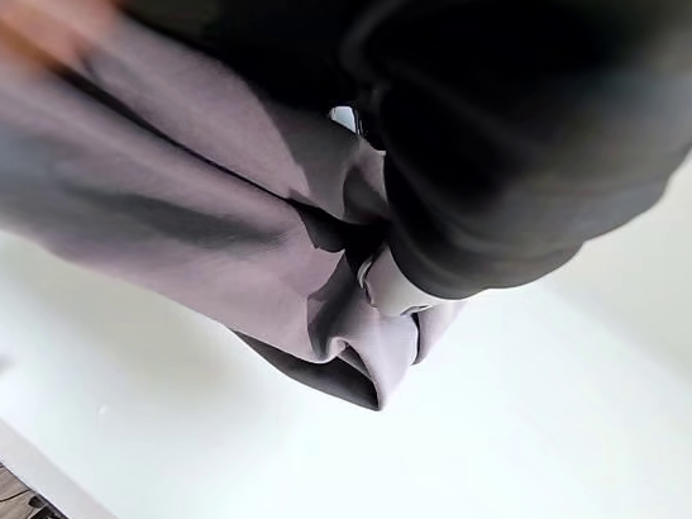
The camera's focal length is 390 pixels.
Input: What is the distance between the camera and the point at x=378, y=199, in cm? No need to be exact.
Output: 12
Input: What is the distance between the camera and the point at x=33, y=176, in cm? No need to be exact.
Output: 10
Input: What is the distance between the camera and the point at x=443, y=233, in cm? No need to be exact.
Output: 9
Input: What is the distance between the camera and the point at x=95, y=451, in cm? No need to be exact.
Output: 33
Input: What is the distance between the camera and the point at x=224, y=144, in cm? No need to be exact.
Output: 10
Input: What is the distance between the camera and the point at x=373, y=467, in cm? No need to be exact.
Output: 40
